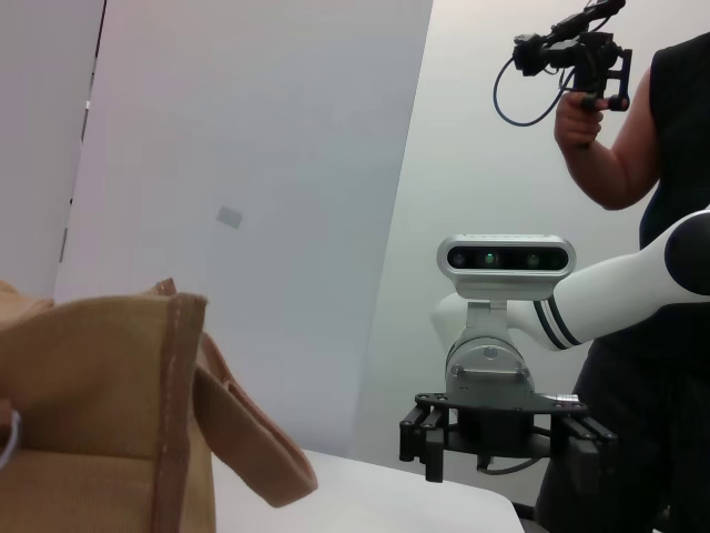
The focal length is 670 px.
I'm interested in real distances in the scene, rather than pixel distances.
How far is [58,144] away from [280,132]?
0.266m

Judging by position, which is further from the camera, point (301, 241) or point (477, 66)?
point (477, 66)

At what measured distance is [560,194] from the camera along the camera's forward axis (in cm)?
222.4

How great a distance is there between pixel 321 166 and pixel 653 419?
62.7cm

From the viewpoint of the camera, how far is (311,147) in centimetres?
85.2

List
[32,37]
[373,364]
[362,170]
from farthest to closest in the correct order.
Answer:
[373,364] → [362,170] → [32,37]

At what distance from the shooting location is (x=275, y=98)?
0.853 metres

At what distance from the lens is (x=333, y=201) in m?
0.852

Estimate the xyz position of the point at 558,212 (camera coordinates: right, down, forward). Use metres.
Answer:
(0.689, -0.186, 2.219)

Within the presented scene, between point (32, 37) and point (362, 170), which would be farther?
point (362, 170)

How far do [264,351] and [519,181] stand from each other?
1606 millimetres

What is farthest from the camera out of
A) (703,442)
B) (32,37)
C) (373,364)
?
(373,364)

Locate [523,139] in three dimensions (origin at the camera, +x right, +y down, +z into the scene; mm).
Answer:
(585, -435, 2265)

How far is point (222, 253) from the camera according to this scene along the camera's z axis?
862 mm

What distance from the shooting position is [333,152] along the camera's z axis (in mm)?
851

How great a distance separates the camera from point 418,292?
2.285m

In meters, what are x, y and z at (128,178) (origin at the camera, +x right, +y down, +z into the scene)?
(-0.280, -0.116, 0.866)

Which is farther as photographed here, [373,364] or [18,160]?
[373,364]

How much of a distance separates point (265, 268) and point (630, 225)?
1634mm

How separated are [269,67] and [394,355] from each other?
1.517 metres

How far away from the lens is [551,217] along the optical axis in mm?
2225

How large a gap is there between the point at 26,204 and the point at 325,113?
369mm

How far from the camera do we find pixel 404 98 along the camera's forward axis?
2.777 feet
